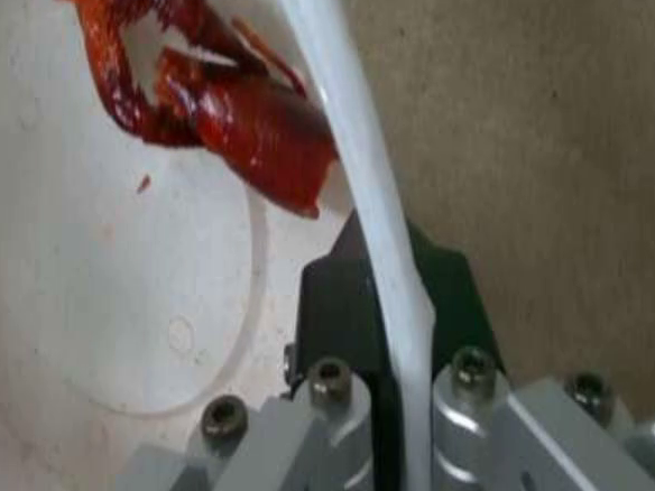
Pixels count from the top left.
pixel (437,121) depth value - 0.745 m
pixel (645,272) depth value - 0.649 m
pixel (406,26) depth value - 0.743 m
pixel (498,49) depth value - 0.690 m
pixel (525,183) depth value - 0.701 m
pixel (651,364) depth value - 0.667 m
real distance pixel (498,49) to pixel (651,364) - 0.345 m
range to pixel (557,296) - 0.708 m
